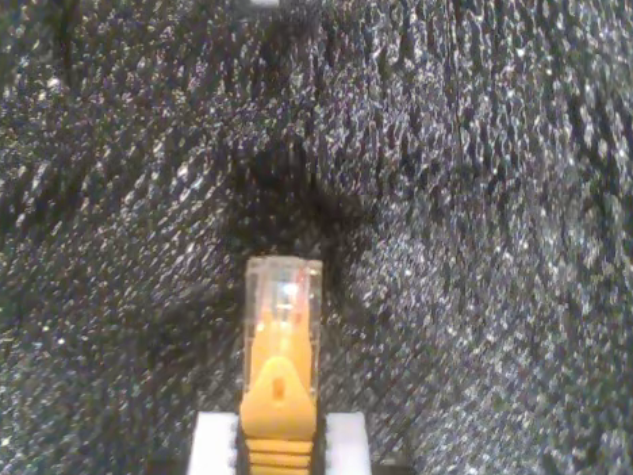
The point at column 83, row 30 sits 16.5 inches from the camera.
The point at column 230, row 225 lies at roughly 15.9 inches from the camera.
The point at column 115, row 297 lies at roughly 16.0 inches from the camera.
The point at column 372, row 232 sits 15.8 inches from the camera.
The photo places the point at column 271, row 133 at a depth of 16.0 inches.
